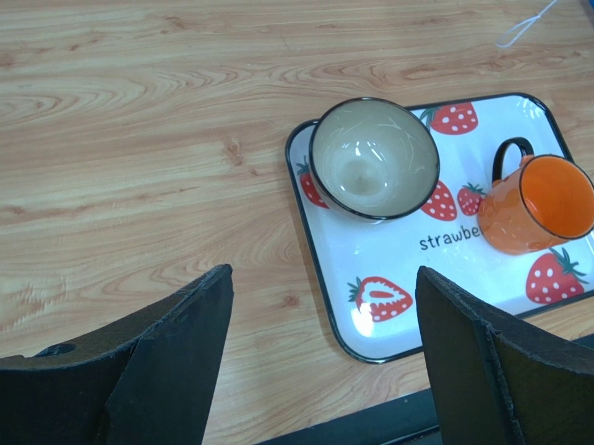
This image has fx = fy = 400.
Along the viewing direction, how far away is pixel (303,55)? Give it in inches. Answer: about 19.4 in
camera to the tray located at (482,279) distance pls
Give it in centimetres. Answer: about 42.7 cm
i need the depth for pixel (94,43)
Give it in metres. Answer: about 0.461 m
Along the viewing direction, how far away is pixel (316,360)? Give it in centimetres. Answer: about 38.4 cm
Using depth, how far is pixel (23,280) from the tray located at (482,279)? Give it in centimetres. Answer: about 45.2 cm
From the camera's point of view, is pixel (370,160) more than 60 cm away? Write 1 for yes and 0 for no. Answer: 0
